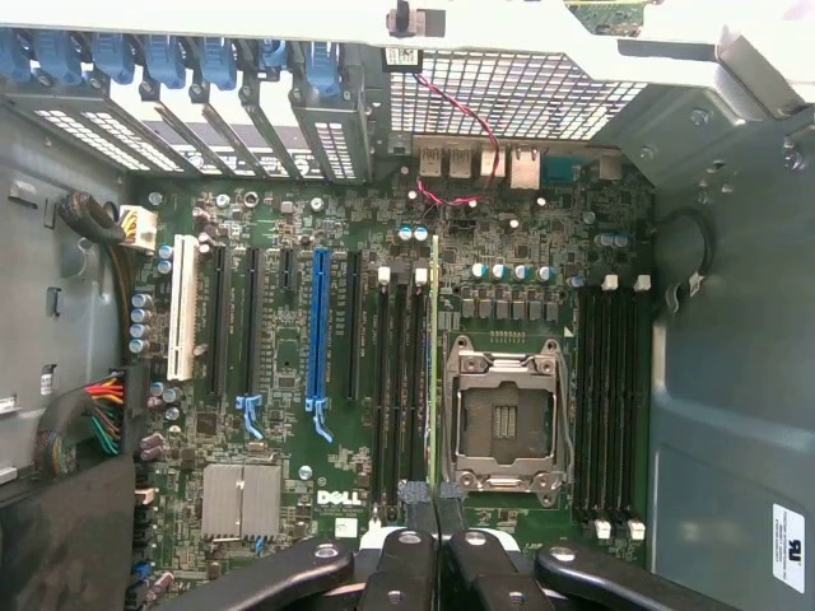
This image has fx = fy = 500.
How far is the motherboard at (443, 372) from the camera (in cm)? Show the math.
Physical size ≈ 30.6 cm
Endpoints: (152, 386), (647, 363)
Size in pixels = √((647 − 152)² + (386 − 363)²) = 496 px
Distance from the camera = focal length × physical size ÷ size in pixels = 500 × 30.6 ÷ 496 = 30.8 cm
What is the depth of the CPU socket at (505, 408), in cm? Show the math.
Physical size ≈ 8.4 cm
Endpoints: (504, 492), (507, 355)
Size in pixels = √((507 − 504)² + (492 − 355)²) = 137 px
Distance from the camera = focal length × physical size ÷ size in pixels = 500 × 8.4 ÷ 137 = 30.7 cm
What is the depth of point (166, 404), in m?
0.307
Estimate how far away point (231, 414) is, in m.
0.308
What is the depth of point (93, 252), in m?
0.275
